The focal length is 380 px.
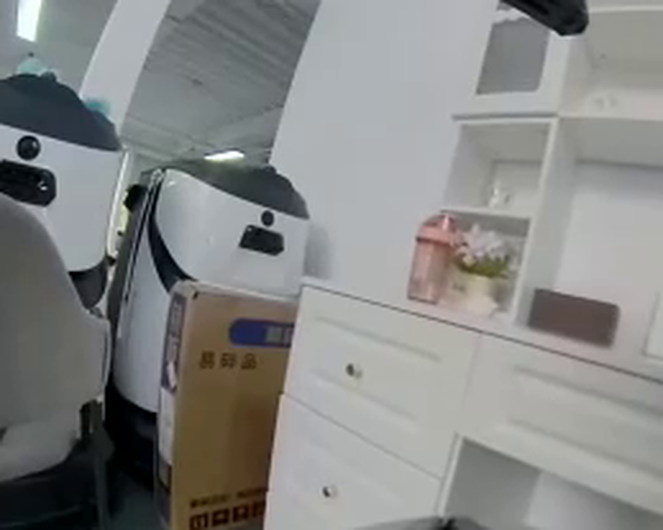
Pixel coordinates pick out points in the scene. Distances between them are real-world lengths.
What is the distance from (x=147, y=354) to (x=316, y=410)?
2.512 ft

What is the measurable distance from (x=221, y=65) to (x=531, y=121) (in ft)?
11.726

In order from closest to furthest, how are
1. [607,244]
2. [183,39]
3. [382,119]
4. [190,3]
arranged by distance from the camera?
[607,244] < [382,119] < [190,3] < [183,39]

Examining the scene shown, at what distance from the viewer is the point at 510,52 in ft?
2.967

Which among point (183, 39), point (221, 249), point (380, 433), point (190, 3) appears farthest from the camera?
point (183, 39)

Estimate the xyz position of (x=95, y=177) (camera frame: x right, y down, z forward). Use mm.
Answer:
(-587, -223, 948)

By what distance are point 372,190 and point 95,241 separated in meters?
0.966

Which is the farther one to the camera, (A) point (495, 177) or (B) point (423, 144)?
(B) point (423, 144)

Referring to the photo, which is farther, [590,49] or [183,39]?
[183,39]

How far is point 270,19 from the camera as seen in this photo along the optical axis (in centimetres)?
275.6

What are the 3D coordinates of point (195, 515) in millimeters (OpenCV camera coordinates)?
(-399, 650, 923)

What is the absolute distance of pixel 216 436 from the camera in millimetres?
953

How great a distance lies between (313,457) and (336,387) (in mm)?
147

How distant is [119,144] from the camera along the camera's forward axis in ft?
3.384

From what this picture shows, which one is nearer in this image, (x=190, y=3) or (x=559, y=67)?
(x=559, y=67)

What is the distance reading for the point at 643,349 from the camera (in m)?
0.716

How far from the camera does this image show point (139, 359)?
121.3 cm

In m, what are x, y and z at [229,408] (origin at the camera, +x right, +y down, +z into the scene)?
(-0.274, 0.358, 0.967)

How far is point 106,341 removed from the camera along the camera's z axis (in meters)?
0.594

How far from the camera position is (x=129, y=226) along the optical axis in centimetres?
149.0

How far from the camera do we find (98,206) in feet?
3.175

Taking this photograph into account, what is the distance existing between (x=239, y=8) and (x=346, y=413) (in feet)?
9.986

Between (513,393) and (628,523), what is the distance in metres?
0.732
